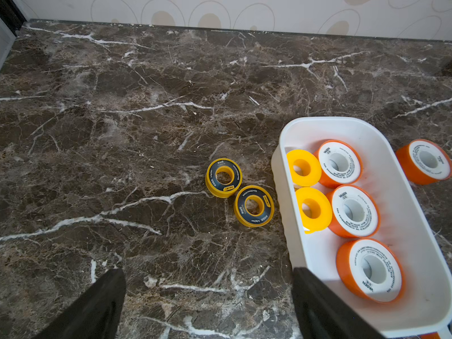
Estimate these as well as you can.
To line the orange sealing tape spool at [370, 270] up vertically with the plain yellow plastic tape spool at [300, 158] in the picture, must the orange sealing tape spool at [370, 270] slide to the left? yes
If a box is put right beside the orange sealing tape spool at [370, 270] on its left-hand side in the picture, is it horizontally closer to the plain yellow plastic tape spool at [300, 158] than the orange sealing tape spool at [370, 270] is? yes
